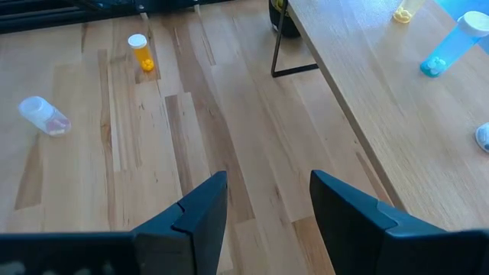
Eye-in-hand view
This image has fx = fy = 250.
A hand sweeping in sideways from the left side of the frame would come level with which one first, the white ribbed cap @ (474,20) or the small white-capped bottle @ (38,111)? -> the small white-capped bottle
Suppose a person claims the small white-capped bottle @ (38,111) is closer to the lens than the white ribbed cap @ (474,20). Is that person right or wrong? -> wrong
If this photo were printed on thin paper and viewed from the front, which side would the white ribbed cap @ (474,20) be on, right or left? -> right
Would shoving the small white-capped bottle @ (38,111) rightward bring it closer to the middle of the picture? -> yes
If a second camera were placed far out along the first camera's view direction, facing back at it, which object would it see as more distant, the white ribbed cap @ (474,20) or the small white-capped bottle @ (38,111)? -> the white ribbed cap
